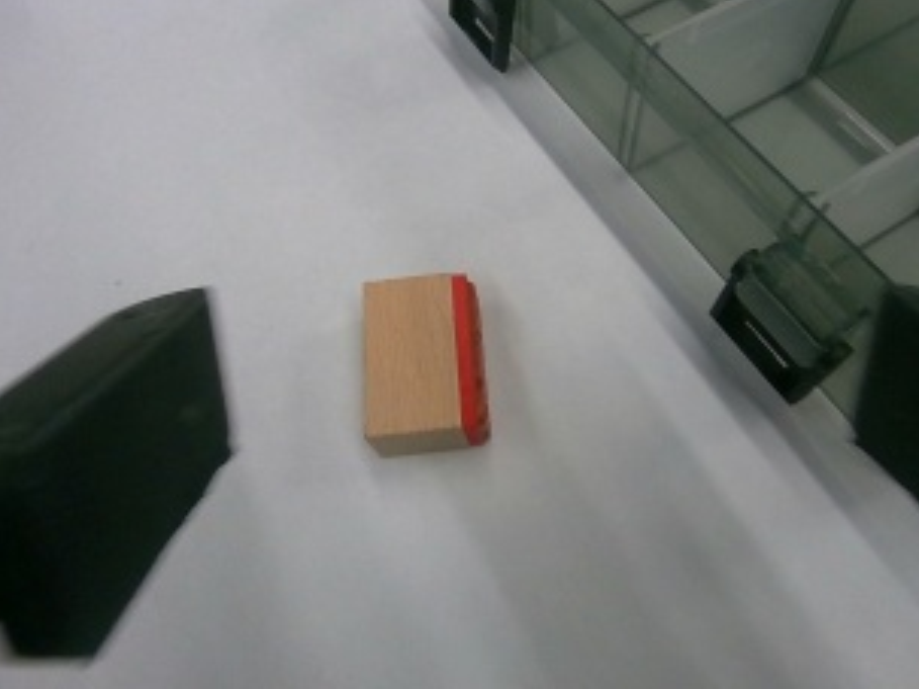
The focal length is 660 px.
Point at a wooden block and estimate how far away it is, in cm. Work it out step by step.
Position in the image: (426, 368)
Endpoints: (426, 277), (426, 450)
Span in the image = 450 - 277 = 173 px
Actual span: about 3.7 cm
Depth = focal length * actual span / span in the image = 660 * 3.7 / 173 = 14.1 cm
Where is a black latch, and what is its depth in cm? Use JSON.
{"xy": [483, 4], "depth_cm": 17.1}
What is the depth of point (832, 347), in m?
0.118
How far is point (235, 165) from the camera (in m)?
0.180
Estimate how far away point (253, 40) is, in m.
0.202
